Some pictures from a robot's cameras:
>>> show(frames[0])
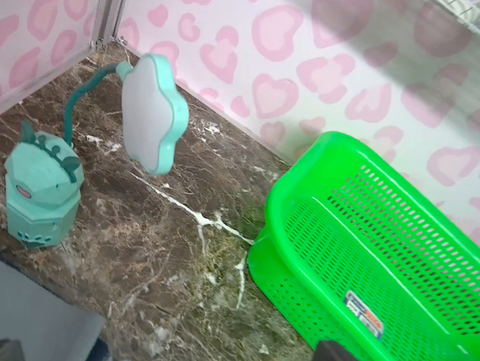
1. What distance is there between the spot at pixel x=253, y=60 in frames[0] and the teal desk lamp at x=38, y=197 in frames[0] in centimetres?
36.7cm
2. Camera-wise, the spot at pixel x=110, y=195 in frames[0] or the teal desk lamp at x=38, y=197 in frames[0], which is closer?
The teal desk lamp at x=38, y=197 in frames[0]
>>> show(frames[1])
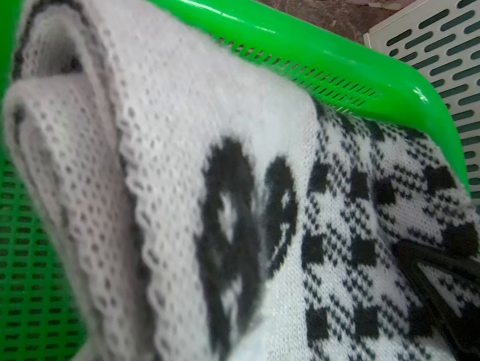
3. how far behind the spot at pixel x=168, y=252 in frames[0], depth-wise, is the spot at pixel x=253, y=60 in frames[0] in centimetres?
15.3cm
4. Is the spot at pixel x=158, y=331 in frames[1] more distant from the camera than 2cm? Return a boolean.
True
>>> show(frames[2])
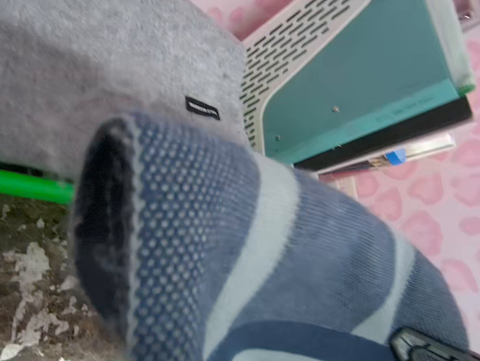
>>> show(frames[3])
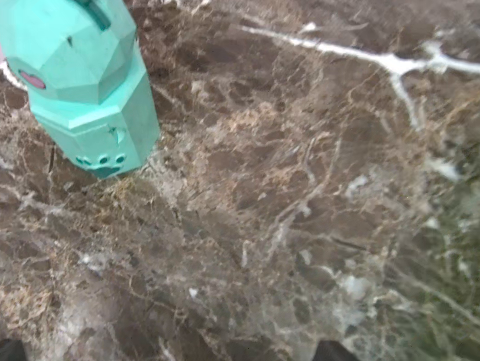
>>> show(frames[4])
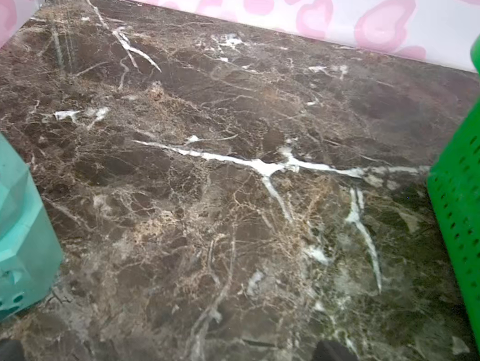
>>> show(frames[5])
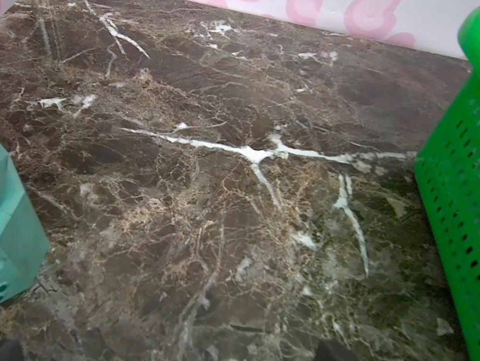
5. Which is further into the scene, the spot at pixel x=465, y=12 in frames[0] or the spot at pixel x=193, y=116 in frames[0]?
The spot at pixel x=193, y=116 in frames[0]
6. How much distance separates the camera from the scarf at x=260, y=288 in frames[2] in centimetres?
12.9cm
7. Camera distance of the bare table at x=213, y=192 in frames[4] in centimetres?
21.7cm
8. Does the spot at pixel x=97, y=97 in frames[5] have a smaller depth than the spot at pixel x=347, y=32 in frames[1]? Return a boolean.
True
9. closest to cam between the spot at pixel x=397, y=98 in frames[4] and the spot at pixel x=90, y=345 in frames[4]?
The spot at pixel x=90, y=345 in frames[4]
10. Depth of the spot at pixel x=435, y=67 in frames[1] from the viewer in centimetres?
36.6cm
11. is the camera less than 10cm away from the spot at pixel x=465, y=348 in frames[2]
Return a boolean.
False
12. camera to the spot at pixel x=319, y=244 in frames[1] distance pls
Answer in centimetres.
20.8cm
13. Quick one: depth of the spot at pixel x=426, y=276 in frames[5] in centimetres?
21.7cm
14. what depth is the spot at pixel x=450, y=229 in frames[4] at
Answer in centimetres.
22.8cm
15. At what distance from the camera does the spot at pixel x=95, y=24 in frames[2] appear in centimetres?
25.5cm
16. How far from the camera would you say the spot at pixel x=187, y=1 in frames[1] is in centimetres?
14.6cm
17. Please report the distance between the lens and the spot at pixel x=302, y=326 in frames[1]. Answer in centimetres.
19.6cm
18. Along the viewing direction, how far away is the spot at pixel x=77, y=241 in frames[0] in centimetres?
27.3cm
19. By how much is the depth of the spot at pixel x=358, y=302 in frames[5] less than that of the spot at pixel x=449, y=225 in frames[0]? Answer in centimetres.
27.3cm
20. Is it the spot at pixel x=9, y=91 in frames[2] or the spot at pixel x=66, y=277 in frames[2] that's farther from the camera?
The spot at pixel x=66, y=277 in frames[2]
